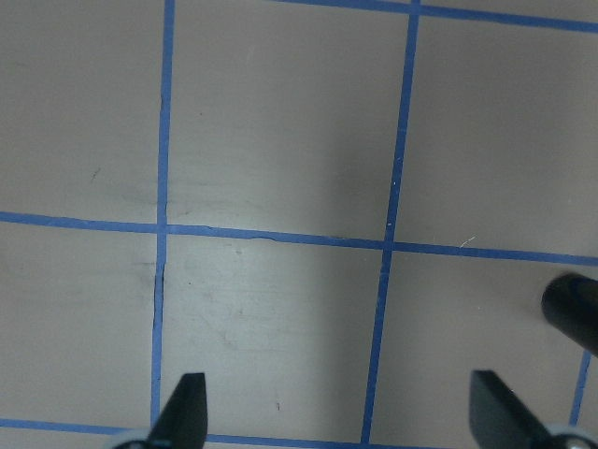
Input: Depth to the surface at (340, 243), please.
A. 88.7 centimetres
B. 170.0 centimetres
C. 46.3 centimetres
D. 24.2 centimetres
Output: C
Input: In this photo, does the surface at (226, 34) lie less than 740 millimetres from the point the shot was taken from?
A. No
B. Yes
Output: B
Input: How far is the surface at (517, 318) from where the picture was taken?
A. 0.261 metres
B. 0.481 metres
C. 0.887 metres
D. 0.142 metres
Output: B
